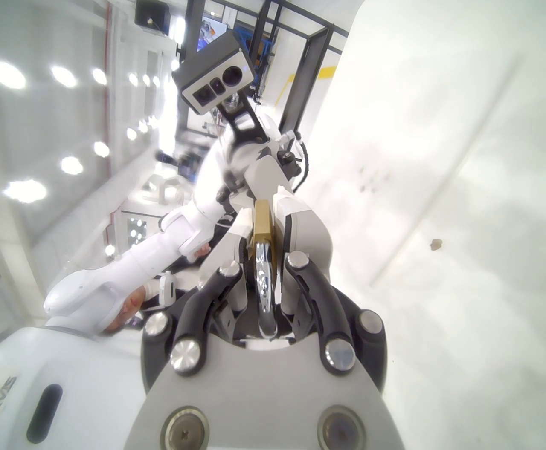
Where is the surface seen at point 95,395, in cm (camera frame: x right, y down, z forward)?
(-24.6, 25.1, 25.7)

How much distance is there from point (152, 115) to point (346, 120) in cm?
577.8

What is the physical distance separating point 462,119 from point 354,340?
0.862 ft

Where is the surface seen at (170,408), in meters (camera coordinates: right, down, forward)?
(-0.025, 0.048, 0.047)

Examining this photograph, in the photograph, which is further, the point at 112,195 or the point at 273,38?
the point at 112,195

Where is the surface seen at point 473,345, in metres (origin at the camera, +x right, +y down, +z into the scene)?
(0.178, 0.114, 0.165)

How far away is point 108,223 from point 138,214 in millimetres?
615

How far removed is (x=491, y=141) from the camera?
0.575 ft

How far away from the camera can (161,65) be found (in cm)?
424.9

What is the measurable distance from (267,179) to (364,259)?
0.211 metres

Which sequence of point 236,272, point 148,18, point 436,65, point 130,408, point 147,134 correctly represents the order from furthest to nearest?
point 147,134 → point 148,18 → point 130,408 → point 436,65 → point 236,272

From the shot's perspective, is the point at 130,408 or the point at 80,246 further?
the point at 80,246

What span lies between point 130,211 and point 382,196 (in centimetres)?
543.9

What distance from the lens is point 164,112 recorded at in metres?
4.781

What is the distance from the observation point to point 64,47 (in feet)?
8.671

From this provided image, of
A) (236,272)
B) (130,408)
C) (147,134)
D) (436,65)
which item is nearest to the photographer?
(236,272)

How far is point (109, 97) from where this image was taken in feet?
12.280

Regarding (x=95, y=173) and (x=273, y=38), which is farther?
(x=95, y=173)

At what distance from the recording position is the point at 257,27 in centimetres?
99.8

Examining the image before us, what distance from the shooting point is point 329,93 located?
478 millimetres

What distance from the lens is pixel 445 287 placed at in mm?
197

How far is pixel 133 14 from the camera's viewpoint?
3.350 m

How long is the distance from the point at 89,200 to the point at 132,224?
0.981 meters
